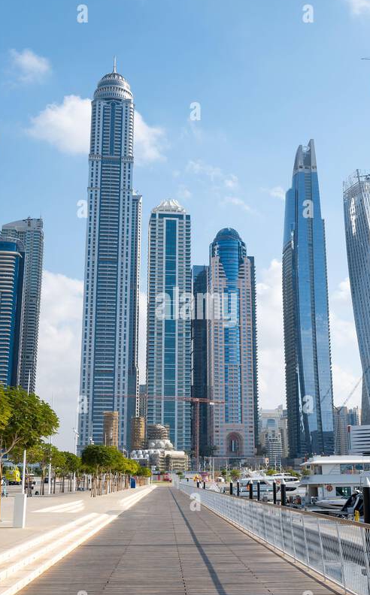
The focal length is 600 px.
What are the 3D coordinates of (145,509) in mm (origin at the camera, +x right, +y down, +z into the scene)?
(-2110, 11432, 31305)

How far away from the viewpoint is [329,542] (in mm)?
9905

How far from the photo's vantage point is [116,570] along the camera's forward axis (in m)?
10.9

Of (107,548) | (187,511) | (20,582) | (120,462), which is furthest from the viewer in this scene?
(120,462)

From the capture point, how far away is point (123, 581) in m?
9.64

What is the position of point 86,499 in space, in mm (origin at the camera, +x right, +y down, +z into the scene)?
(-6187, 12786, 36794)

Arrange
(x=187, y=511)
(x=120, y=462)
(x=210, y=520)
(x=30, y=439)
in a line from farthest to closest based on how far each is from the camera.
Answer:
(x=120, y=462)
(x=187, y=511)
(x=210, y=520)
(x=30, y=439)

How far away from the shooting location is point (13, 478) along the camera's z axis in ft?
200

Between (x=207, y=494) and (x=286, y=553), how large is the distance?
82.8 feet

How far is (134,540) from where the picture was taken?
52.6 ft

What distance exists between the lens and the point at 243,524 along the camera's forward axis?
2067 centimetres

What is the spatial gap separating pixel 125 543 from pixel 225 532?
4.92 metres

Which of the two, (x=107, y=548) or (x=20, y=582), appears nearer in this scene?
(x=20, y=582)

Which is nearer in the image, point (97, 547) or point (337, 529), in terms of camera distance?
point (337, 529)

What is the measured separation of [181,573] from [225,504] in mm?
17561

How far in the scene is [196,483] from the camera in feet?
253

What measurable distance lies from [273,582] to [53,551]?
5462 mm

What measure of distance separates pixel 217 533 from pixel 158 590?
1053 centimetres

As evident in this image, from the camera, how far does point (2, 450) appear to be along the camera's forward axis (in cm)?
2186

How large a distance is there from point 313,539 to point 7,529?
8.59m

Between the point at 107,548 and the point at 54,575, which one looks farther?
the point at 107,548

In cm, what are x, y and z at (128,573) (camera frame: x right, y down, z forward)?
(-103, 501, 1049)

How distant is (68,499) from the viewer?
1493 inches
